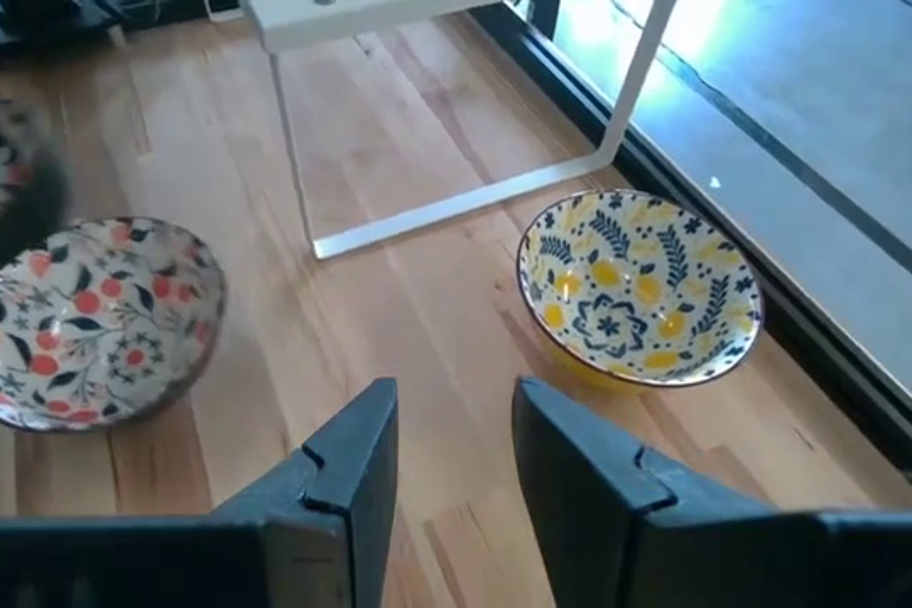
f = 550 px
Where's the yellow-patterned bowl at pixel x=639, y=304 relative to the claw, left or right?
right

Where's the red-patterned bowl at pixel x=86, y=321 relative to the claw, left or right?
left

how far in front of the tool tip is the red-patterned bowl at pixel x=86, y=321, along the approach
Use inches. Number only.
7.2

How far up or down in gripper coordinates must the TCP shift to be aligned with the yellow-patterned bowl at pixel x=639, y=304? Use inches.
2.2 down

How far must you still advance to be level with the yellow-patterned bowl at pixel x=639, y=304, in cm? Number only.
20.0

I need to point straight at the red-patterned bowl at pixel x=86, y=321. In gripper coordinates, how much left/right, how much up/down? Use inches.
7.5 left, 2.3 down

